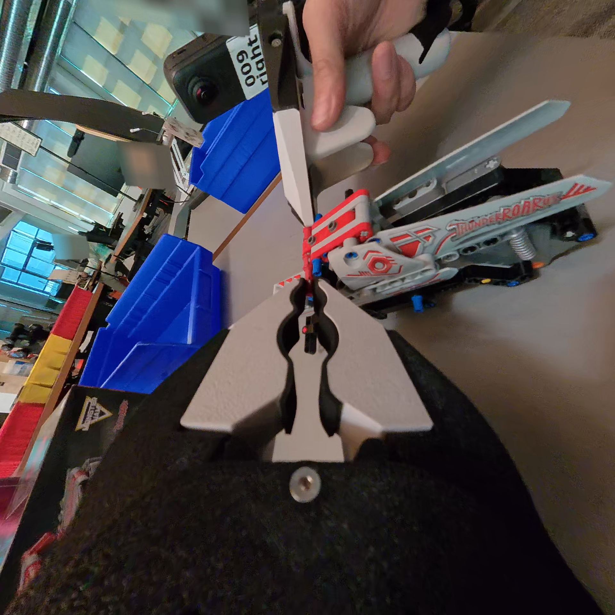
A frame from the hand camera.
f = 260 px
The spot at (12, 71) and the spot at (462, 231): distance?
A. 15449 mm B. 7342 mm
B. 7342 mm
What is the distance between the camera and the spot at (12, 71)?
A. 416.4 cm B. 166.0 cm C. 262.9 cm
A. 416.4 cm
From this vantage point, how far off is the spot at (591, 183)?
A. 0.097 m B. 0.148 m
A. 0.097 m
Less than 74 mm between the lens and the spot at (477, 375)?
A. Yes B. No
B. No
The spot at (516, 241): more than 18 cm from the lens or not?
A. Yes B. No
B. No
